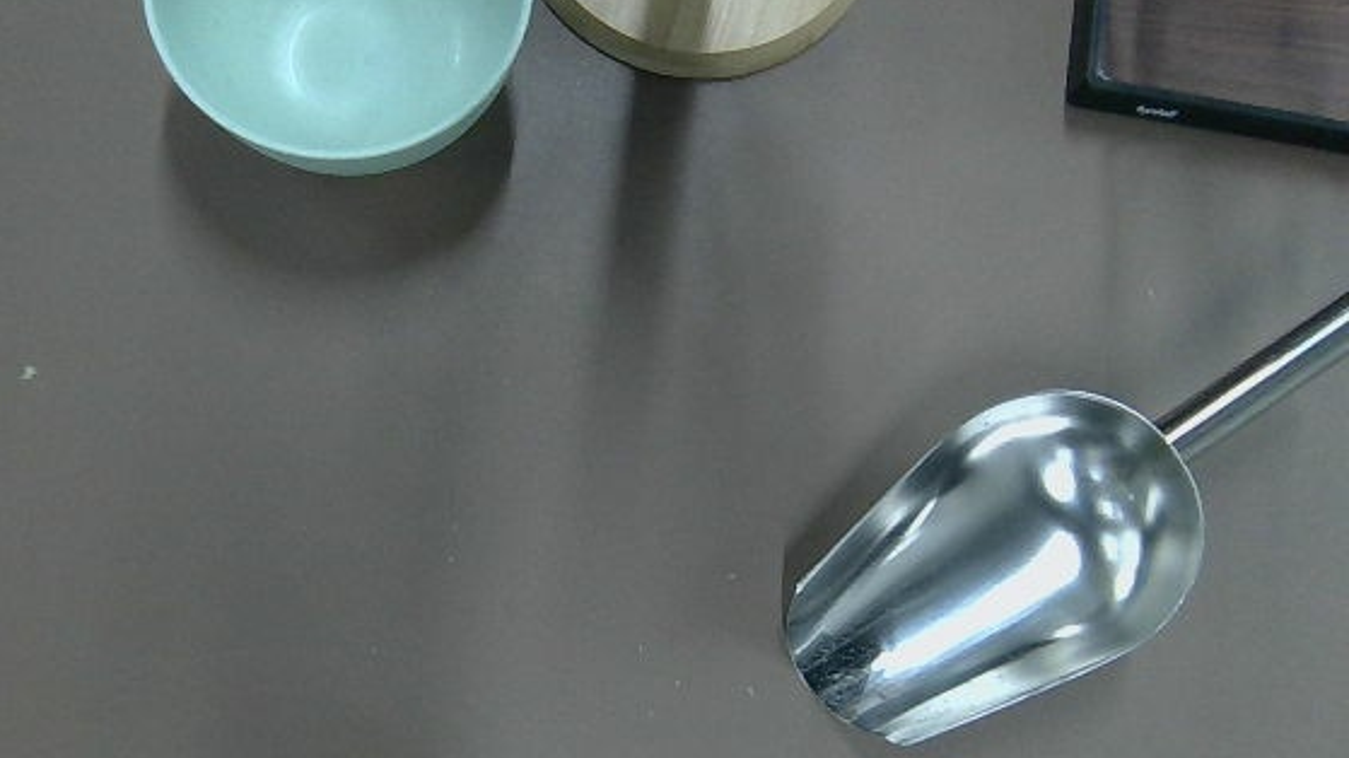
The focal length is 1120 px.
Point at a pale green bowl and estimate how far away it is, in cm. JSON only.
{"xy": [343, 39], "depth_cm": 43.1}
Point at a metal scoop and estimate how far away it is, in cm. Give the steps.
Pixel: (1036, 549)
Endpoints: (1036, 397), (1140, 641)
Apparent size = √((1140 − 1036)² + (641 − 397)²) = 265 px
Real size ≈ 9.2 cm
Distance from the camera = focal length × real size ÷ apparent size = 1120 × 9.2 ÷ 265 = 38.9 cm
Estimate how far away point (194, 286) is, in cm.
42.7
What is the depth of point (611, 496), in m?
0.423
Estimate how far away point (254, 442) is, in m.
0.419
